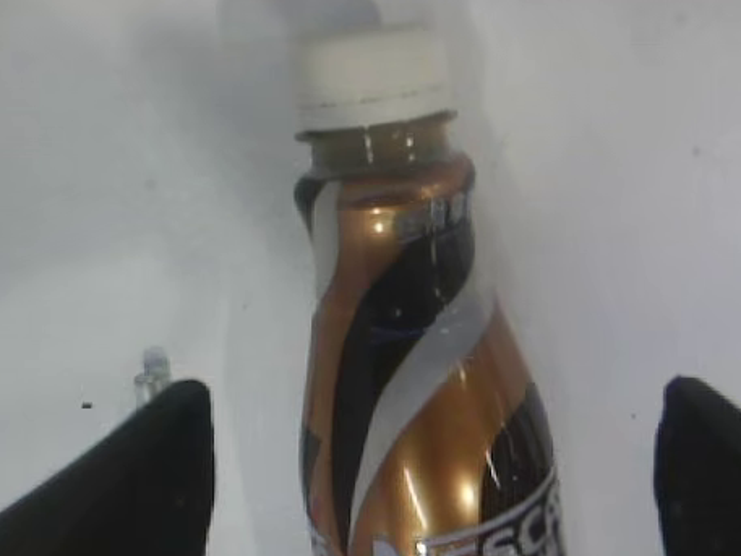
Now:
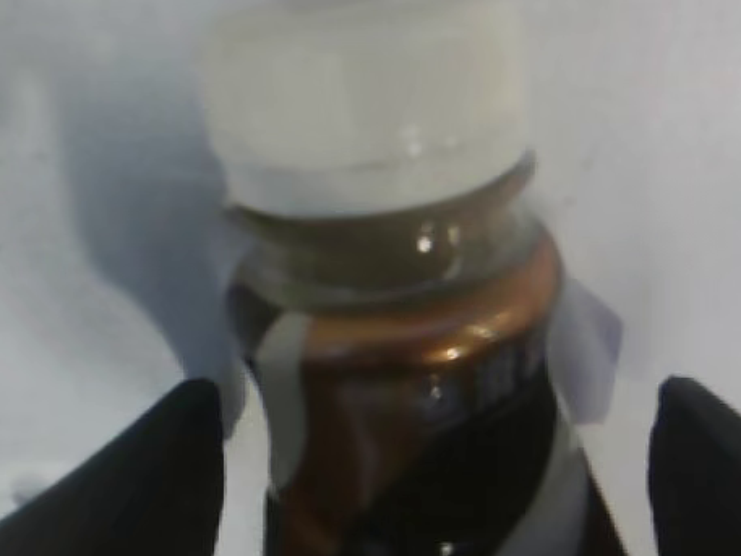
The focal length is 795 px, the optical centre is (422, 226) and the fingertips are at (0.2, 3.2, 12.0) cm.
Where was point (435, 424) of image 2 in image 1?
[404, 238]
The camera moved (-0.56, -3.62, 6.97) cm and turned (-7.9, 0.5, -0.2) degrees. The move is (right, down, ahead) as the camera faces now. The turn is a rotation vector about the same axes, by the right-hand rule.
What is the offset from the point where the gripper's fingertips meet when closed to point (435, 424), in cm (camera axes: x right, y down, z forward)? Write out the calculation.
Match in image 1: (404, 238)
Lens distortion: small
Corrected for the turn = (404, 238) rotated by (7.9, -0.5, 0.2) degrees = (397, 128)
Parallax in y = 128 - 424 = -296 px
Pixels from centre = 128 - 226 = -98 px
Depth = (focal length * move down - pixels from centre * move ahead) / parallax = (795 * (-3.62) - (-98) * 6.97) / (-296) = (-2877.9 - (-683.06)) / (-296) = -2194.84 / (-296) = 7.4 cm
Right of the camera = (x - centre x) * depth / focal length = (435 - 422) * 7.4 / 795 = 0.1 cm
Down from the camera = (y - centre y) * depth / focal length = (424 - 226) * 7.4 / 795 = 1.8 cm
From the fingertips = (right, down, depth) - fingertips = (0.1, 1.8, 7.4) - (0.2, 3.2, 12.0) = (-0.1, -1.4, -4.6) cm
Is that point where the fingertips would close? no
